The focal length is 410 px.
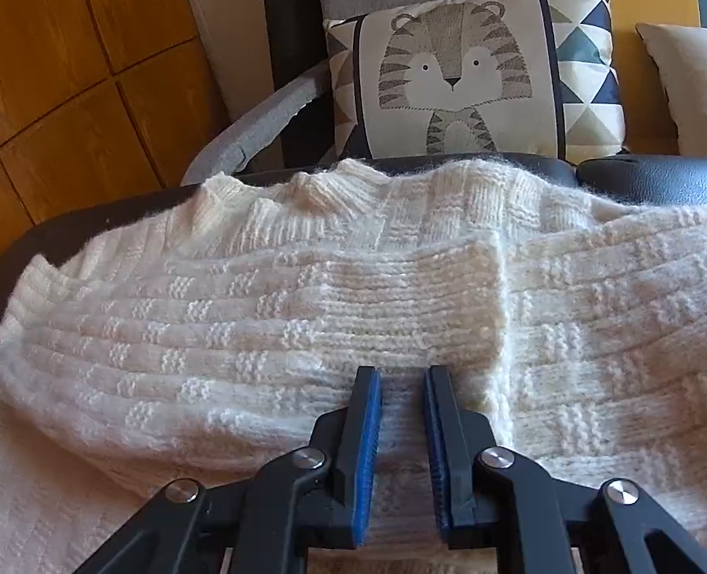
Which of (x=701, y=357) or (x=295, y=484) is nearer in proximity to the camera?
(x=295, y=484)

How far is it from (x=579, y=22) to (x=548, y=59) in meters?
0.089

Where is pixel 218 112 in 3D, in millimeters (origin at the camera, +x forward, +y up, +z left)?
(1187, 547, 444)

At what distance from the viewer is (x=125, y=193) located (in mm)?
902

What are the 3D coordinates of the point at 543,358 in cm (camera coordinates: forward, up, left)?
(12.8, -2.5, -6.4)

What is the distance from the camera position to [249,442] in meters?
0.127

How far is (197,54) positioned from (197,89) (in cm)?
11.9

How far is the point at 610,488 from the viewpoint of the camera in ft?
0.205

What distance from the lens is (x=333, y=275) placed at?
176 millimetres

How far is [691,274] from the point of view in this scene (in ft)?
0.367

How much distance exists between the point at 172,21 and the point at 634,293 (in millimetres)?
1288

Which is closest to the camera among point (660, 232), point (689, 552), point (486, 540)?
point (689, 552)

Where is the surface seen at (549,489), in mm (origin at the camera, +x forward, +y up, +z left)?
(65, -39, -36)

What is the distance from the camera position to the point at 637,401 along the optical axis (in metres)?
0.105

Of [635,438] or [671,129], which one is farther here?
[671,129]

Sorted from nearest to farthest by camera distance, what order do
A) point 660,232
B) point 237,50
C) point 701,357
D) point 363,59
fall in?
point 701,357 < point 660,232 < point 363,59 < point 237,50

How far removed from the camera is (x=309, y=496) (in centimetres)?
7.4

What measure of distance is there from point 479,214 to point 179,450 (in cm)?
16.2

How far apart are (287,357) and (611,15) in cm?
72.8

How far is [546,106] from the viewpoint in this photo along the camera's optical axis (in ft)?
1.714

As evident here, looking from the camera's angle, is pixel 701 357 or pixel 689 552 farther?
pixel 701 357

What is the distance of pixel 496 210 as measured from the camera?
18.3 cm

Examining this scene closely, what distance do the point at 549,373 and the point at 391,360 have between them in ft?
0.176
